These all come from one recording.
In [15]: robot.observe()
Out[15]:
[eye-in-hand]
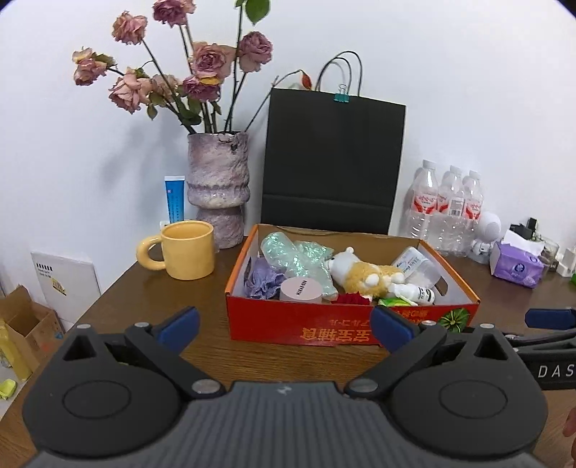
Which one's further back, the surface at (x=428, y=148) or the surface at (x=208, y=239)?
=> The surface at (x=428, y=148) is further.
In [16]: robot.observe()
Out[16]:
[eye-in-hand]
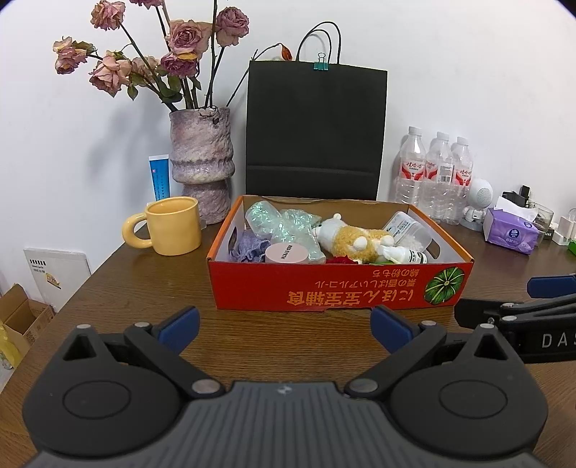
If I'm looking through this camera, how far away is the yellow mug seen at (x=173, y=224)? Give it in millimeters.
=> It's about 403 millimetres away.
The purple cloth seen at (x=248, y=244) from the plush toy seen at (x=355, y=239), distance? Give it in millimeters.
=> ~155 millimetres
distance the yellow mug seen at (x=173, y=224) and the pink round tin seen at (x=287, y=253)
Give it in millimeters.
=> Roughly 198 millimetres in a straight line.
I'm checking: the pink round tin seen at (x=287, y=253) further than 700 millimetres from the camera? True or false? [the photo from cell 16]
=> false
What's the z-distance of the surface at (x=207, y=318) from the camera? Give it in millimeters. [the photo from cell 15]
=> The surface at (x=207, y=318) sits about 350 millimetres away.
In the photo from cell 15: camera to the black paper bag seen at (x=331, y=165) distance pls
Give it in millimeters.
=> Roughly 468 millimetres.
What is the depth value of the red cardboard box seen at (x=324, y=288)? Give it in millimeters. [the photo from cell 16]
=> The depth is 293 millimetres.
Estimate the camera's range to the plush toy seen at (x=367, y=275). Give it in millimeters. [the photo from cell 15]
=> 374 millimetres from the camera.
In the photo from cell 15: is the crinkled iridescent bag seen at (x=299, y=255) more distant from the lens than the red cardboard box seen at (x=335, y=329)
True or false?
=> true
